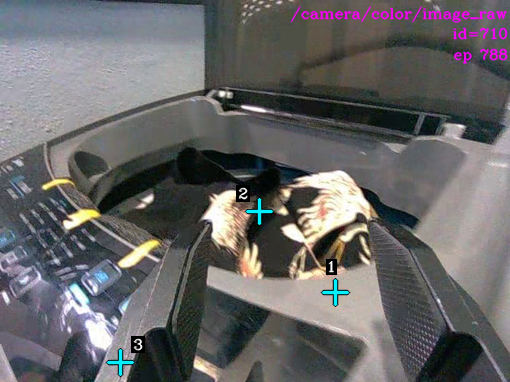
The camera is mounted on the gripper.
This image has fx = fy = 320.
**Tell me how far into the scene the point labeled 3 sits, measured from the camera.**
Maybe 6.1 centimeters.

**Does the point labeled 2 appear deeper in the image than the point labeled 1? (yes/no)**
yes

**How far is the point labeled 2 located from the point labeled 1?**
About 21.0 centimeters, straight-line.

